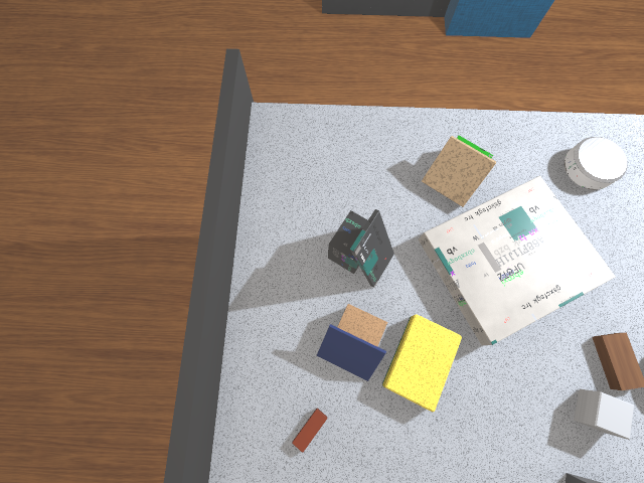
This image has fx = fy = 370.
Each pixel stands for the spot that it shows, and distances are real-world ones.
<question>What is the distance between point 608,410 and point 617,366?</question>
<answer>0.07 metres</answer>
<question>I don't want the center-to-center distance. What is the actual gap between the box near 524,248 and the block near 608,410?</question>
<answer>0.11 metres</answer>
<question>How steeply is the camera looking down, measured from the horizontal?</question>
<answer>73°</answer>
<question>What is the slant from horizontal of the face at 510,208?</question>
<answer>0°</answer>
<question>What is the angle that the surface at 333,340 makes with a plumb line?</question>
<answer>37°</answer>
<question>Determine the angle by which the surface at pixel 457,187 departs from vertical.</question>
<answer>48°</answer>
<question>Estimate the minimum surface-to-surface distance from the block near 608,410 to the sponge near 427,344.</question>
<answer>0.18 metres</answer>
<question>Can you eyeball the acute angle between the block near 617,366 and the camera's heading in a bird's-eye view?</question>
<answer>8°</answer>
